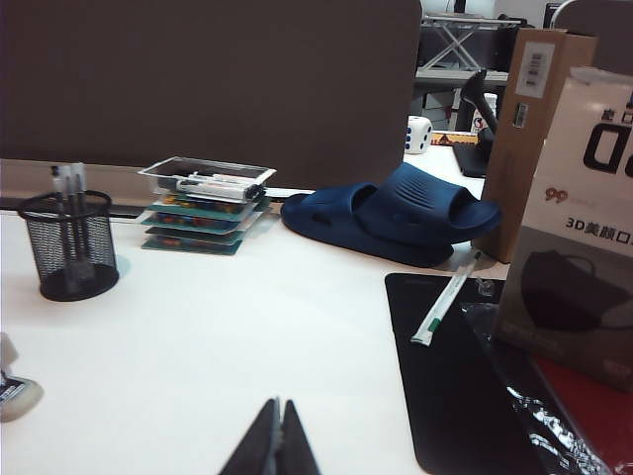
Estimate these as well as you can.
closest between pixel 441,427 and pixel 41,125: Pixel 441,427
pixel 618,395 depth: 39.2 cm
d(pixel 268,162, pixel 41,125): 39.6 cm
